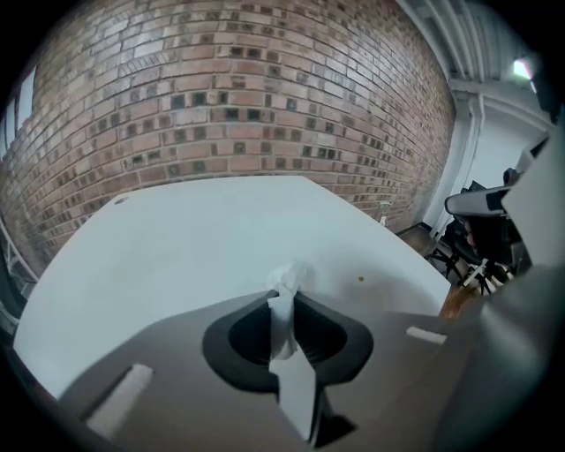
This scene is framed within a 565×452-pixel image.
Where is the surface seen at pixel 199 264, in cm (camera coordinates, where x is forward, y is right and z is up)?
(14.7, -10.2, -4.9)

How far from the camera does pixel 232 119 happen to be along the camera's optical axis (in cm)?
37.4

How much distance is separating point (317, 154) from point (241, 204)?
46.2cm

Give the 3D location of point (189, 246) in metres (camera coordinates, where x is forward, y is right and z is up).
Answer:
(0.169, -0.134, -0.031)

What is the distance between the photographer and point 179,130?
1.068 feet

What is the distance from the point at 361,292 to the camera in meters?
0.13

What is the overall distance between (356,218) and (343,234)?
8.5 cm

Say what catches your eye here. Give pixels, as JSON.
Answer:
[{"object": "crumpled white tissue", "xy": [287, 288]}]

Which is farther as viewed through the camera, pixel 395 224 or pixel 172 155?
pixel 395 224

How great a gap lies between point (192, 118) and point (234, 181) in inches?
10.61

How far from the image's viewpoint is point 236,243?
185 mm

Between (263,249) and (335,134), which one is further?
(335,134)

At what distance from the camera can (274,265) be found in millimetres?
159

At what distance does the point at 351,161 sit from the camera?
0.64 metres

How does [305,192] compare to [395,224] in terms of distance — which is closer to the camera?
[305,192]

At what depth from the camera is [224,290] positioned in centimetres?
12.4

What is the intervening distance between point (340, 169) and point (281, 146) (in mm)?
351

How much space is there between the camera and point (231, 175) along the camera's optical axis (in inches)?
19.03
